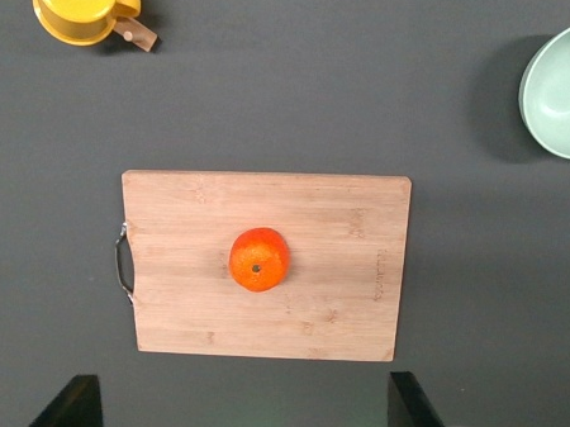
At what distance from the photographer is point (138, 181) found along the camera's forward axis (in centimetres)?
57.0

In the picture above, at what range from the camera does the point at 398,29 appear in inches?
20.47

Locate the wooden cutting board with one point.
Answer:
(337, 271)

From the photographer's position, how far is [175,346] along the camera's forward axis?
24.92 inches

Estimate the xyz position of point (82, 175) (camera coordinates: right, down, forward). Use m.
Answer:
(-0.240, -0.045, 0.579)

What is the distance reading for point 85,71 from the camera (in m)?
0.544

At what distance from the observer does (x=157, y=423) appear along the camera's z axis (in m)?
0.680

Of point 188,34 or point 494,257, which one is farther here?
point 494,257

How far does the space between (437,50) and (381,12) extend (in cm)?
7.2

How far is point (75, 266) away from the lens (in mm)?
614

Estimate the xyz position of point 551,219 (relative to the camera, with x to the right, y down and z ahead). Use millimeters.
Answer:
(311, 7, 575)

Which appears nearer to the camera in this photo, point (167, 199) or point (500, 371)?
point (167, 199)

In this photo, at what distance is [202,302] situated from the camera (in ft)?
2.009

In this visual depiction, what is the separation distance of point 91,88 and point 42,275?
25.0cm

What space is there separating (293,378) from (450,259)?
10.07 inches

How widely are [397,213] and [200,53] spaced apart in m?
0.282

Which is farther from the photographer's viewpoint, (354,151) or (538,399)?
(538,399)

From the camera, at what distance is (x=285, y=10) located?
0.518 meters
